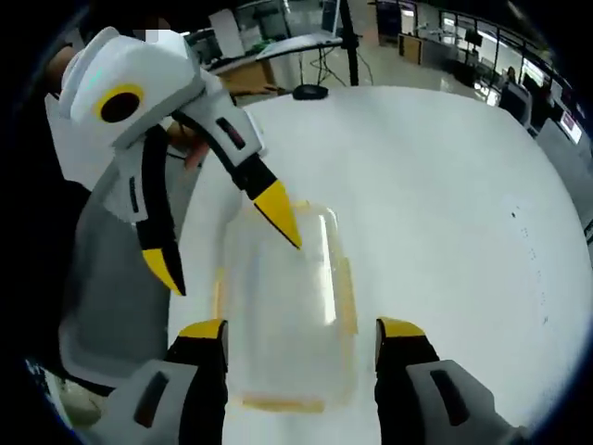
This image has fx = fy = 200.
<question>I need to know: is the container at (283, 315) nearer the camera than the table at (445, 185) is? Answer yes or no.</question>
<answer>Yes.</answer>
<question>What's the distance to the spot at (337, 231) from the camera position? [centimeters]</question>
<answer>Approximately 24.2 cm.</answer>
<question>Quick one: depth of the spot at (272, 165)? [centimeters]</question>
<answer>Approximately 32.4 cm.</answer>
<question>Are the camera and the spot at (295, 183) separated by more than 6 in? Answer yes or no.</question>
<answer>Yes.</answer>
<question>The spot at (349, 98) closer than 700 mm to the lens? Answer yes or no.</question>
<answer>Yes.</answer>
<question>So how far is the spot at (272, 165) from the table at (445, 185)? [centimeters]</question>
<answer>Approximately 29.1 cm.</answer>
